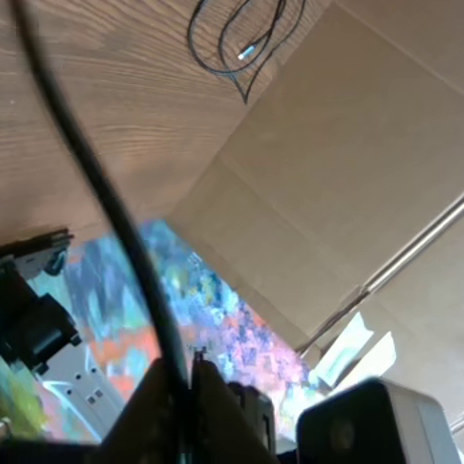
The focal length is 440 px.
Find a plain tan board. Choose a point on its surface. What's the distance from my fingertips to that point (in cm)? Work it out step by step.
Where the fingertips would meet: at (183, 377), depth ≈ 9.5 cm
Plain tan board: at (360, 146), depth ≈ 84.1 cm
Forward = object depth − fingertip depth = 84.1 − 9.5 = 74.6 cm
Right of the fingertips ≈ 33.7 cm
Down from the fingertips ≈ -18.7 cm
Straight-line distance = √(forward² + right² + down²) = √(74.6² + 33.7² + (-18.7)²) = 84.0 cm
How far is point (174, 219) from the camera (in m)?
1.054
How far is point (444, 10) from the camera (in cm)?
74.5
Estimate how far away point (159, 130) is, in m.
0.673
